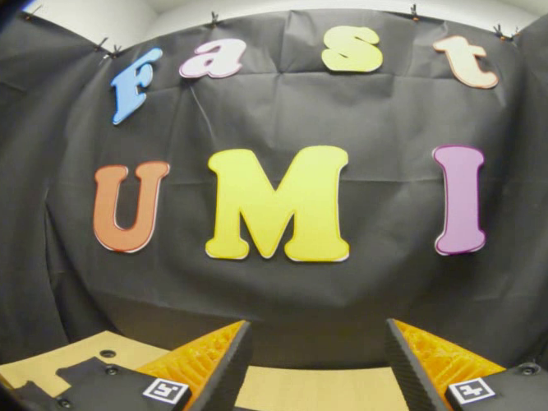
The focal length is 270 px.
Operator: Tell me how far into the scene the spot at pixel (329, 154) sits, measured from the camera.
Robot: 64.6 cm.
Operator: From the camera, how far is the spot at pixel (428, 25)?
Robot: 69.7 cm.
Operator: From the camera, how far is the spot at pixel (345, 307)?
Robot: 57.5 cm.
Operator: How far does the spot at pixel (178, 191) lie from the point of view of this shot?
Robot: 69.1 cm.
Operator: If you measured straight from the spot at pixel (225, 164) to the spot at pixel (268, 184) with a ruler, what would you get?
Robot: 13.4 cm.
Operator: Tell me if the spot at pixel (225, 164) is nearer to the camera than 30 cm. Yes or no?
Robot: No.
